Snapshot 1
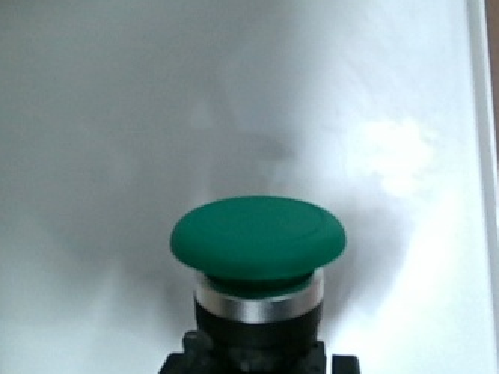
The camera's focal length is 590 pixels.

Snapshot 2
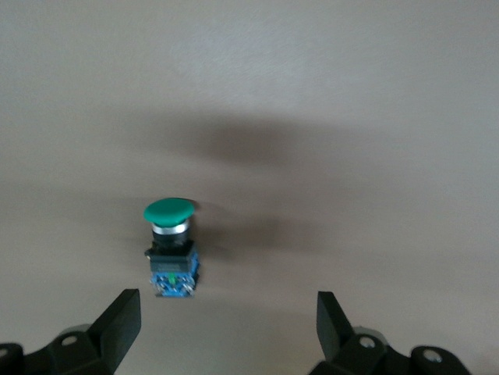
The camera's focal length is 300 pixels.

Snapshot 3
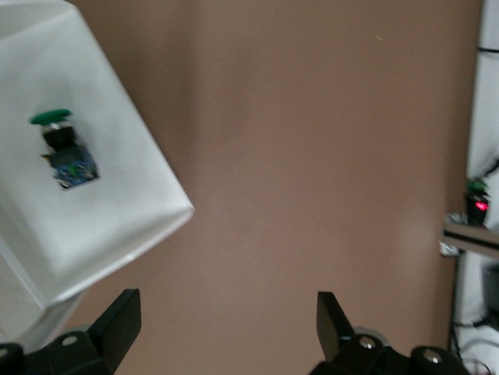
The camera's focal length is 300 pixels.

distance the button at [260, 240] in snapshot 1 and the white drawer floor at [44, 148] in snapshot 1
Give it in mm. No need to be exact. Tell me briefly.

That's roughly 105 millimetres.

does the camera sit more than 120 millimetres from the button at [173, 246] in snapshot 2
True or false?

true

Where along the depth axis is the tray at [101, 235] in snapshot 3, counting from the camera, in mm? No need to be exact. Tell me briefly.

The depth is 393 millimetres.

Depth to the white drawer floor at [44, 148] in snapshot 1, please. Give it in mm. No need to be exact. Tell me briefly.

Close to 206 millimetres.

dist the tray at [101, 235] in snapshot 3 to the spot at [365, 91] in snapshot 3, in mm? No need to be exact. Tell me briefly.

The distance is about 441 millimetres.

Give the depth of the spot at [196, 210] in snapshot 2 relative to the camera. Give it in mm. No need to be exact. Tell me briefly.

260 millimetres from the camera.

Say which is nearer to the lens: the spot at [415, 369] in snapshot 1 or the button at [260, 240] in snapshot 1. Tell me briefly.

The nearer one is the button at [260, 240] in snapshot 1.

